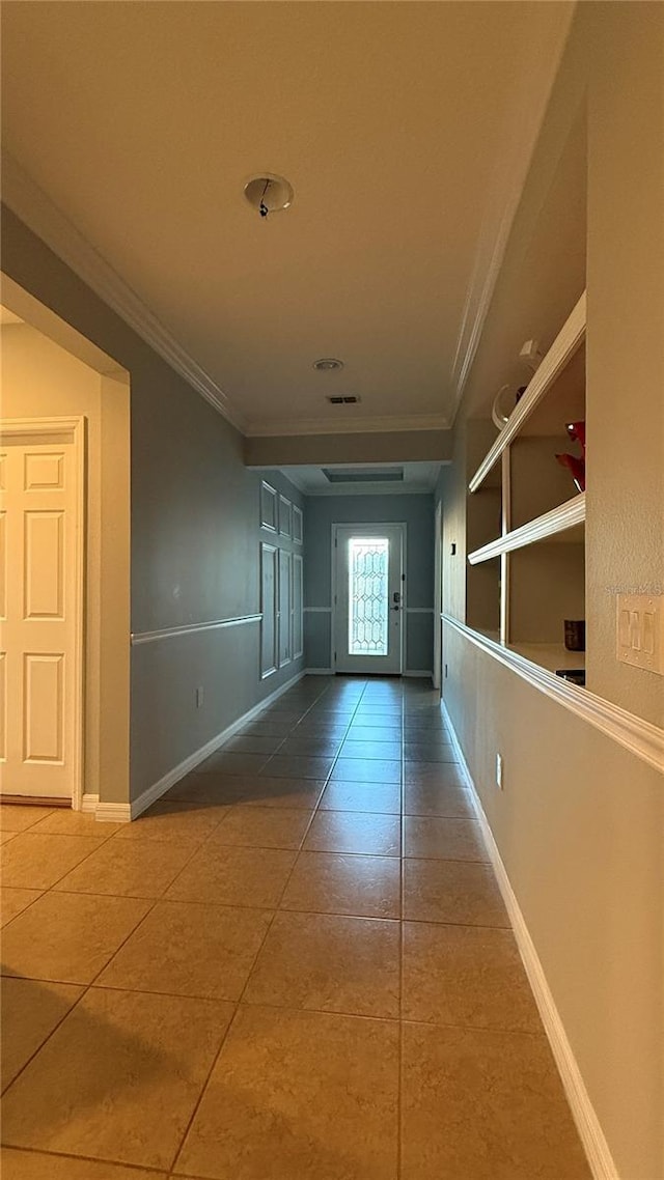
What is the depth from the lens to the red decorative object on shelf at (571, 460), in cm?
162.6
